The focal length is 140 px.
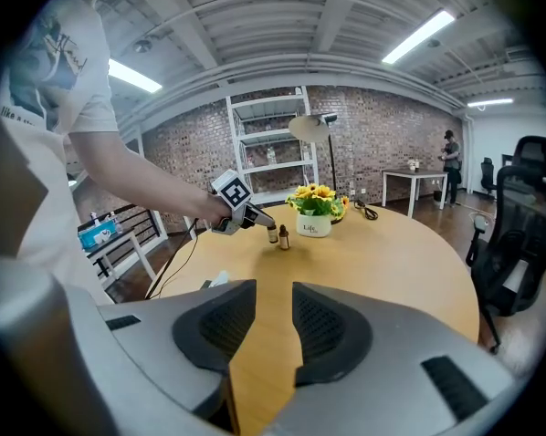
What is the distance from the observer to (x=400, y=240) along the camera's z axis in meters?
0.344

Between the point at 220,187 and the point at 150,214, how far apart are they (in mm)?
3352

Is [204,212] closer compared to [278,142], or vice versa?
[204,212]

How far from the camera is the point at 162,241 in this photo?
2.635 meters

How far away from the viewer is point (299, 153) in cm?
220.9

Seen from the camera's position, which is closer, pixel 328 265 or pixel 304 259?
pixel 328 265

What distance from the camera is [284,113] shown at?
1.937 m

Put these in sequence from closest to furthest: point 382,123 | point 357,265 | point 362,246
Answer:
point 357,265
point 362,246
point 382,123

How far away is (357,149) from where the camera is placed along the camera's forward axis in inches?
84.44

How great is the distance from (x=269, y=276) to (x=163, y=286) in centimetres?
32.5

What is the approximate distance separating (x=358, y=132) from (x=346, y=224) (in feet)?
8.374

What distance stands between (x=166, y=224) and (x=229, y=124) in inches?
101.04

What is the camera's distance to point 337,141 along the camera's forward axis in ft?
6.961

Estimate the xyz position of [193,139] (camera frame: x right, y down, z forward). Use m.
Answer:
(-1.494, -1.459, 2.131)

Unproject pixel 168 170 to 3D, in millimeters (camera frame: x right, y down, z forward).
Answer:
(-2134, -958, 2320)

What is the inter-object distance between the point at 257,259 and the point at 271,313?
18.9 centimetres

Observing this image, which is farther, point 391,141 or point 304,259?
point 391,141

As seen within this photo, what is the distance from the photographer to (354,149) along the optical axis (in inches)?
84.58

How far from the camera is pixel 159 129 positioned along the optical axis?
2021 millimetres

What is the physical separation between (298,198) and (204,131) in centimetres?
259.2

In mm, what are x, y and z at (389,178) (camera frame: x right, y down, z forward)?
(2453, -817, 2311)

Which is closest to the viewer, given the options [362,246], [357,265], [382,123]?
[357,265]

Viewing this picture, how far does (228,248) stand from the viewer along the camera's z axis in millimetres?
503
